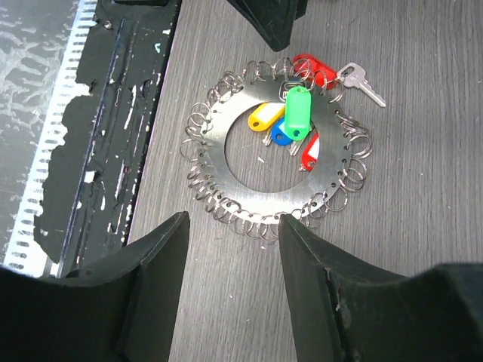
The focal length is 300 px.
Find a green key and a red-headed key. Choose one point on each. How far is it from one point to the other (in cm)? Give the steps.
Green key: pixel (297, 101), depth ≈ 26.5 cm
Red-headed key: pixel (311, 152), depth ≈ 26.4 cm
Gap across the image ≈ 4.8 cm
Depth gap = 26.5 − 26.4 = 0.1 cm
Straight-line distance = √(gap across the image² + depth gap²) = √(4.8² + 0.1²) = 4.8 cm
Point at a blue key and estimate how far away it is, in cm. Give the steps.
Location: (281, 139)
Edges: (276, 122), (284, 145)
Size in the image = √((284 − 276)² + (145 − 122)²) = 24 px
Actual size ≈ 2.2 cm
Depth = focal length × actual size / size in the image = 300 × 2.2 / 24 = 27.5 cm
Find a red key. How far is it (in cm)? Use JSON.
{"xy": [318, 65], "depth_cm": 28.1}
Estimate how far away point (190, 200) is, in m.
0.278
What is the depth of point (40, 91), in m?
0.336
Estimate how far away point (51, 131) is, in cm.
32.2
